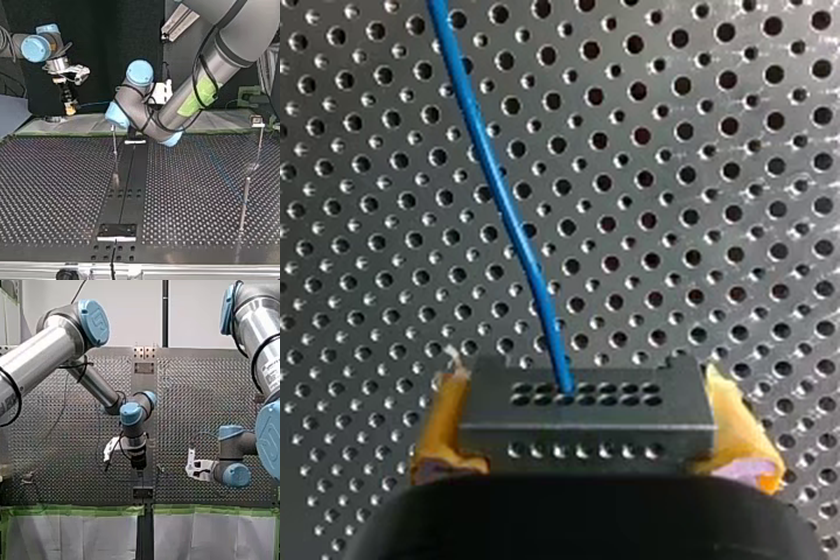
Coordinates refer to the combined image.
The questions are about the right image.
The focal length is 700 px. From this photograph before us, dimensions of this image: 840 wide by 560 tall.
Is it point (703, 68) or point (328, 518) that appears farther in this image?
point (328, 518)

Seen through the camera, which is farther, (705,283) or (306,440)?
(306,440)

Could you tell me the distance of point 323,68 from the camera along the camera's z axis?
347 millimetres

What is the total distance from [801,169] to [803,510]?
0.178 m

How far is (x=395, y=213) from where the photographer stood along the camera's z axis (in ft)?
1.181

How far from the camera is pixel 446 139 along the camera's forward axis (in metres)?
0.345

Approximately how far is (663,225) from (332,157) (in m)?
0.169

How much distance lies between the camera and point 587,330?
359mm

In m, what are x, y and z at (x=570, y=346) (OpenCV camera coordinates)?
(0.005, 0.035, 0.364)

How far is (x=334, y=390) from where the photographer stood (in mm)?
397

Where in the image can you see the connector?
(587, 405)

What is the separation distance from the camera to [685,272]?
34.2cm

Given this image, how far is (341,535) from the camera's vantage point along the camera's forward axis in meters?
0.420

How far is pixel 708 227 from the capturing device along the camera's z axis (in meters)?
0.335

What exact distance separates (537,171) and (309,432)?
0.663 feet

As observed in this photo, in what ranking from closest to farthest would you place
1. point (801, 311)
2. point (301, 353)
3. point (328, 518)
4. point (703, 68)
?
1. point (703, 68)
2. point (801, 311)
3. point (301, 353)
4. point (328, 518)

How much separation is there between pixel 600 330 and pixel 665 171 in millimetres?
86

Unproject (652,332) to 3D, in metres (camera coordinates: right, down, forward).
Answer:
(0.047, 0.027, 0.354)

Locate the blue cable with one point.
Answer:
[502,199]
